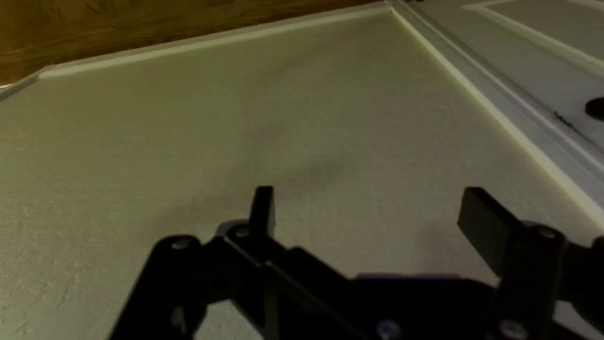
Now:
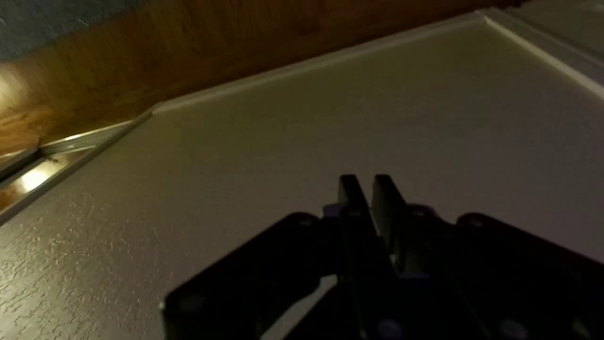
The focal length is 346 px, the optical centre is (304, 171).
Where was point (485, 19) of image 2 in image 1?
[391, 9]
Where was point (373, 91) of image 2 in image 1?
[280, 71]
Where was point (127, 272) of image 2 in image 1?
out of view
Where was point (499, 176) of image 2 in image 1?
[376, 162]
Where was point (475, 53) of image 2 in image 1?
[378, 42]
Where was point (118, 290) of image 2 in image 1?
out of view
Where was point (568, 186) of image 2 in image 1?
[428, 173]
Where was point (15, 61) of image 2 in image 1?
out of view
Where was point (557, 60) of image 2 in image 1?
[441, 56]
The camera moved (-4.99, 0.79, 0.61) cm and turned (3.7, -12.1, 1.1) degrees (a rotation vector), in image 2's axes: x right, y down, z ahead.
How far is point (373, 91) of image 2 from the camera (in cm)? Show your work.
Match in image 1: (280, 71)
Lens distortion: small
Corrected for the turn = (280, 71) rotated by (-3.7, 12.1, -1.1) degrees = (352, 94)
Disparity in x = 352 − 373 = -21 px
Pixels from centre = 352 − 304 = 48 px
Depth = (focal length × move right − pixels from centre × move ahead) / disparity = (346 × (-4.99) − 48 × 0.61) / (-21) = (-1726.54 − 29.28) / (-21) = -1755.82 / (-21) = 83.6 cm
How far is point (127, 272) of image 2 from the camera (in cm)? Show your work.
Match in image 1: out of view, so can't triangulate
Depth ≈ 50.2 cm
